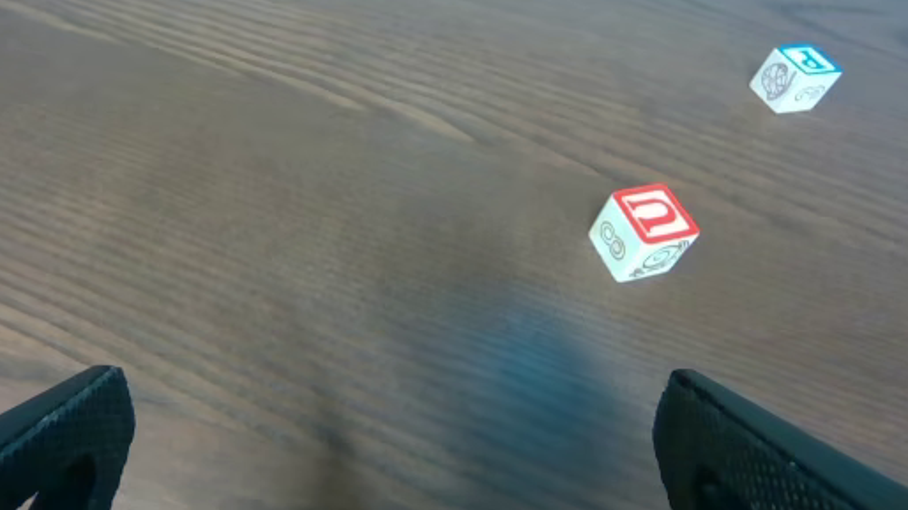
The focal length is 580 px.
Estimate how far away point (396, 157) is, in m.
0.302
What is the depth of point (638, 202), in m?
0.259
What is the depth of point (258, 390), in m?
0.215
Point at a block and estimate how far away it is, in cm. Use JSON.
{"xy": [645, 230], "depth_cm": 24.9}
